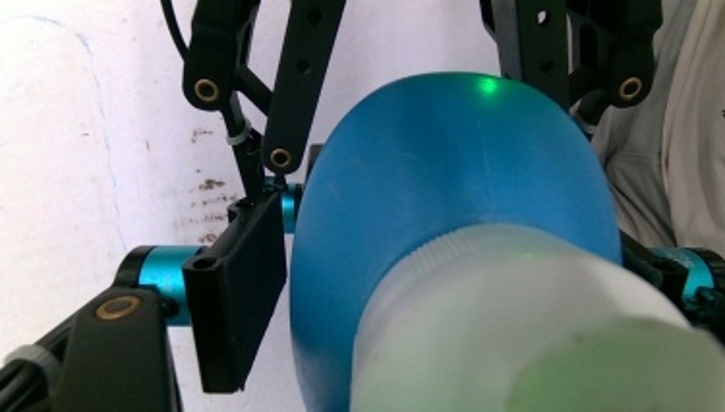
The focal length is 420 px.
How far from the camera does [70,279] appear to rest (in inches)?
10.83

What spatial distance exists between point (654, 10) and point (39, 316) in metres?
0.35

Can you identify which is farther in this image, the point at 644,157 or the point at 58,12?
the point at 644,157

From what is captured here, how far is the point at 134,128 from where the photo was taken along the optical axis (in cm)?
27.2

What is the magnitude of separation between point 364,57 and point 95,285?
231 millimetres

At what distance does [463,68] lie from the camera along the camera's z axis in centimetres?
28.0

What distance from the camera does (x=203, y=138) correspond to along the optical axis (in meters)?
0.27

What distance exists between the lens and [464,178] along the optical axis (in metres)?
0.07

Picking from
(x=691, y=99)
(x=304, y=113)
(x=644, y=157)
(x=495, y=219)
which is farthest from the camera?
(x=644, y=157)

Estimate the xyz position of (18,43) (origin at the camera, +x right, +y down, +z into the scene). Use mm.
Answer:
(-216, -102, 267)

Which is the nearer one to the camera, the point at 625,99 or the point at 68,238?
the point at 625,99

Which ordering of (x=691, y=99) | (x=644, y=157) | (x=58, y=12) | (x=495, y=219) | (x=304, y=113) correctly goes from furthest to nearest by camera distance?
1. (x=644, y=157)
2. (x=691, y=99)
3. (x=58, y=12)
4. (x=304, y=113)
5. (x=495, y=219)

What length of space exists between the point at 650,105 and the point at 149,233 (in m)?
0.44

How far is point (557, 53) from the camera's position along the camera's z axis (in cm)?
10.3

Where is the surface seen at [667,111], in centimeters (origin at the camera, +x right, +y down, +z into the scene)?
(27.7, -8.6, 37.0)

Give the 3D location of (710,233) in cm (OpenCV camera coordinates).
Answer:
(30.1, 2.3, 35.1)

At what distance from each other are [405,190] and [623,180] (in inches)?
17.43

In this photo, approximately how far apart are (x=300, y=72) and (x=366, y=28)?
0.20 meters

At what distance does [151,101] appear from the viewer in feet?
0.89

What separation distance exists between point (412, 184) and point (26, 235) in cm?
30.5

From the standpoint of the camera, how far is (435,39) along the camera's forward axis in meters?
0.28

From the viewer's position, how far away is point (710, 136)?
1.170ft

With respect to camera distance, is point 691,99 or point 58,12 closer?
point 58,12
